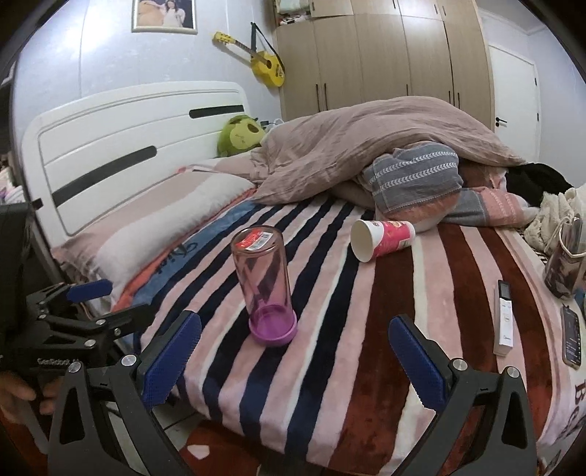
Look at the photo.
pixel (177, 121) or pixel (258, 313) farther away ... pixel (177, 121)
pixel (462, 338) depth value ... 23.9 cm
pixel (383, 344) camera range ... 26.9 cm
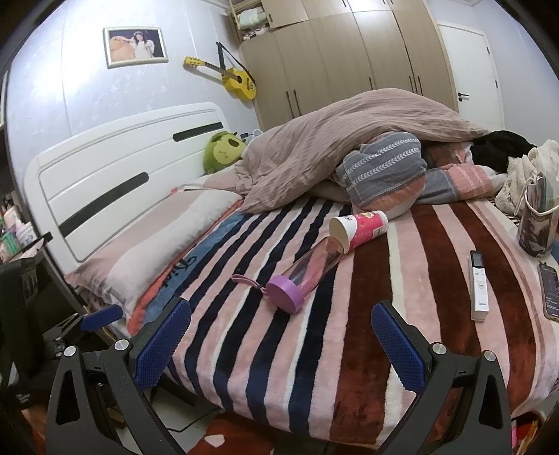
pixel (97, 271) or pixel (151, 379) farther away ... pixel (97, 271)
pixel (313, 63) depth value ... 157.1 cm
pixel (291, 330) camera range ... 32.8 cm
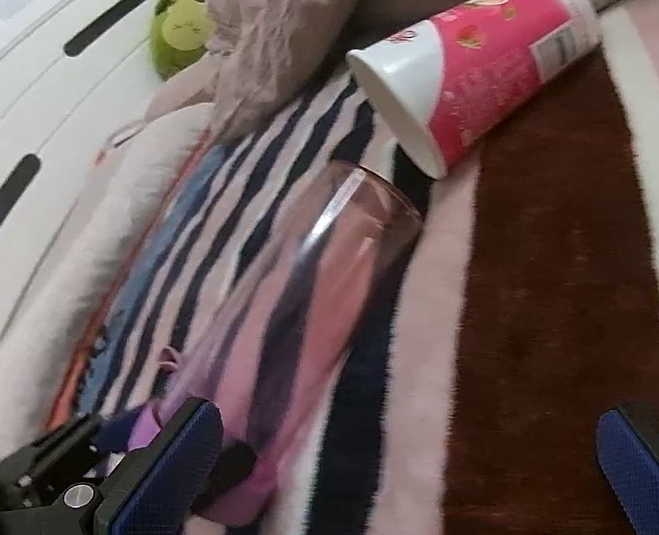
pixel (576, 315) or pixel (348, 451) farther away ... pixel (348, 451)
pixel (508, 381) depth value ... 13.4 cm
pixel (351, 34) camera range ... 54.1 cm
